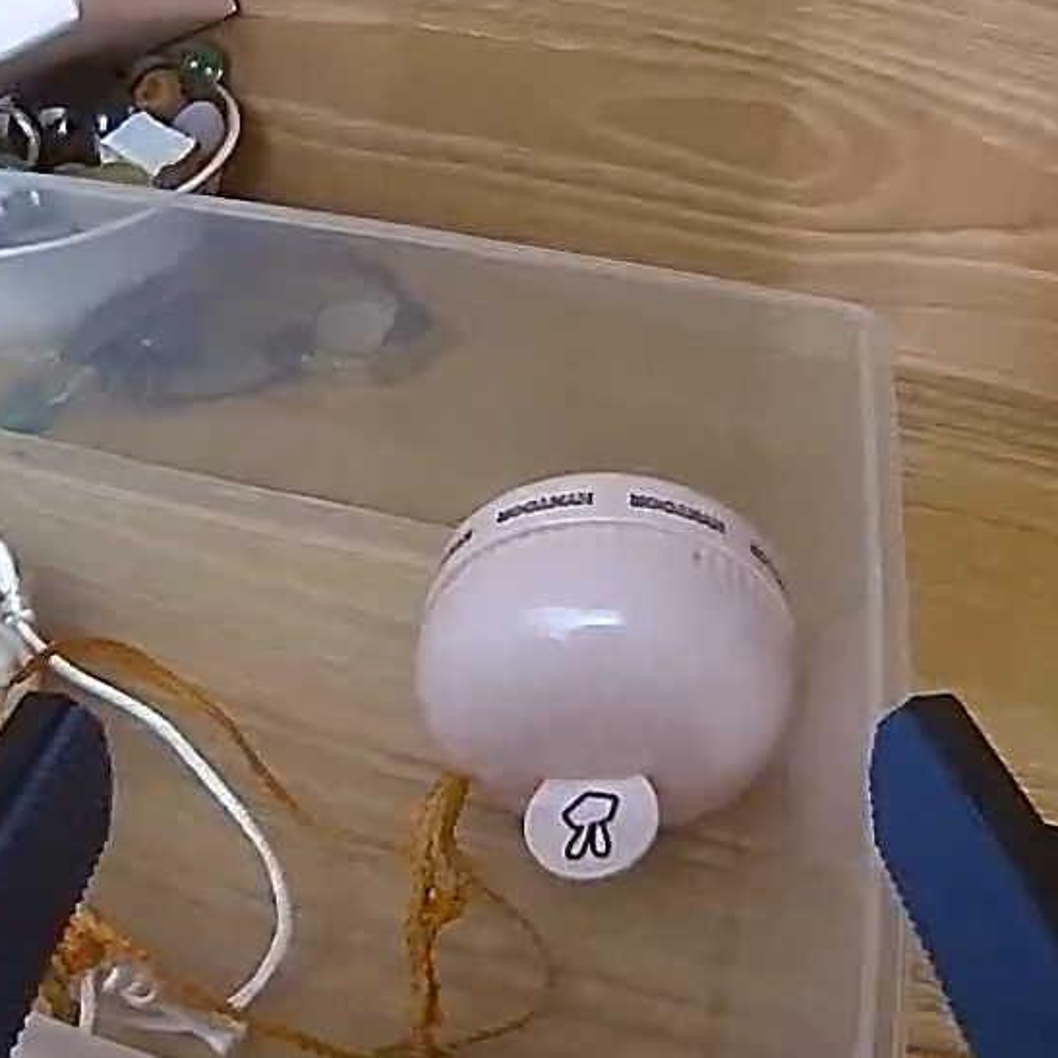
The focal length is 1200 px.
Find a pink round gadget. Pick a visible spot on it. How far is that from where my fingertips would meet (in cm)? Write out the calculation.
Where the fingertips would meet: at (494, 741), depth ≈ 12.9 cm
Pink round gadget: at (604, 629), depth ≈ 17.2 cm
Ahead = object depth − fingertip depth = 17.2 − 12.9 = 4.3 cm
Right of the fingertips ≈ 1.6 cm
Down from the fingertips ≈ -0.5 cm
Total distance = √(ahead² + right² + down²) = √(4.3² + 1.6² + (-0.5)²) = 4.6 cm
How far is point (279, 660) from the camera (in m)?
0.236
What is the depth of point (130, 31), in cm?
27.0
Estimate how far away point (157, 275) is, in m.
0.238
